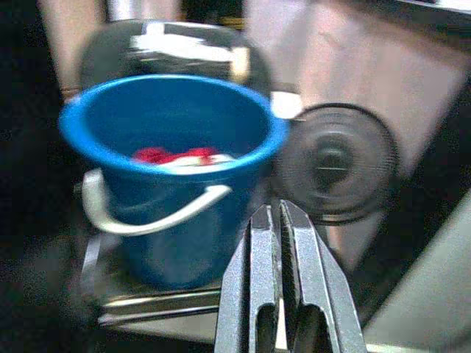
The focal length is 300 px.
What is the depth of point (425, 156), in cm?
58.3
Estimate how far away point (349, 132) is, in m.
0.733
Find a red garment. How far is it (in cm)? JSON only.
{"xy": [151, 154], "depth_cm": 58.0}
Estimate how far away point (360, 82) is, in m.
1.054
